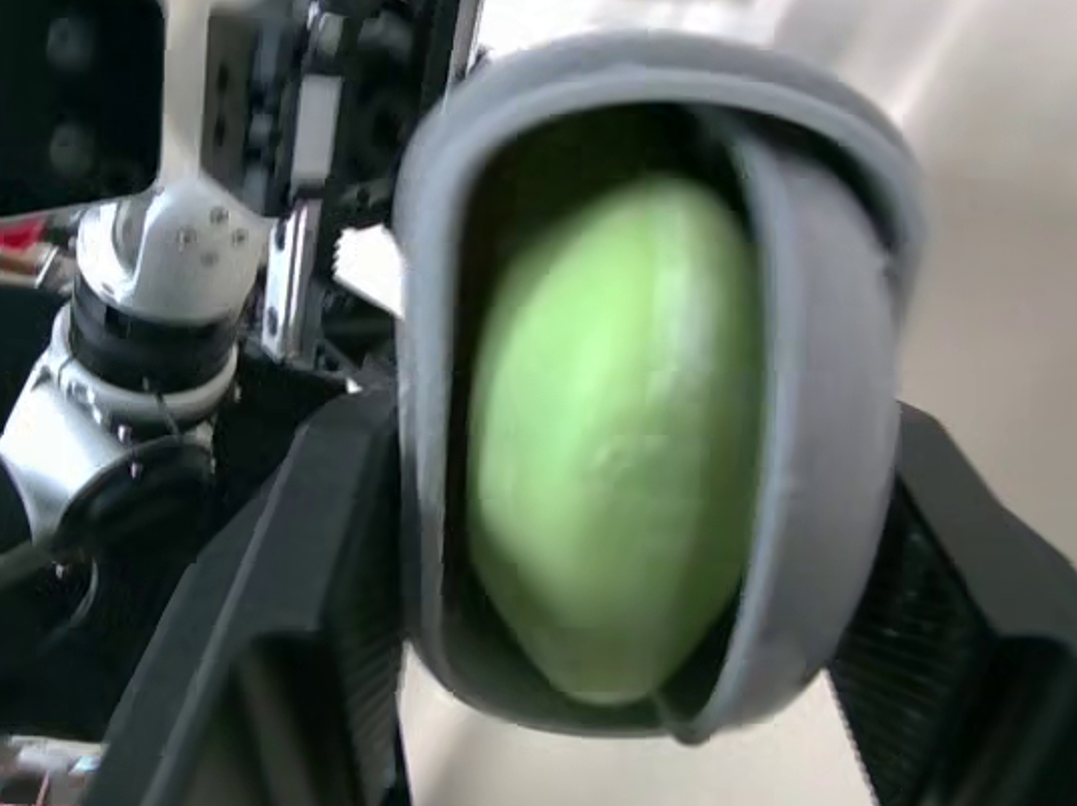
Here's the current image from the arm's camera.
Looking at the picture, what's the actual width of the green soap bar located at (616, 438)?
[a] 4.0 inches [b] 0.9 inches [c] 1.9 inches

[b] 0.9 inches

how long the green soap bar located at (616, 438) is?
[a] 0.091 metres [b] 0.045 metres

[b] 0.045 metres

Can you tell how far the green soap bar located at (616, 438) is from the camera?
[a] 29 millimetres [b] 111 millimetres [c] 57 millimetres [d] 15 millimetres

[c] 57 millimetres

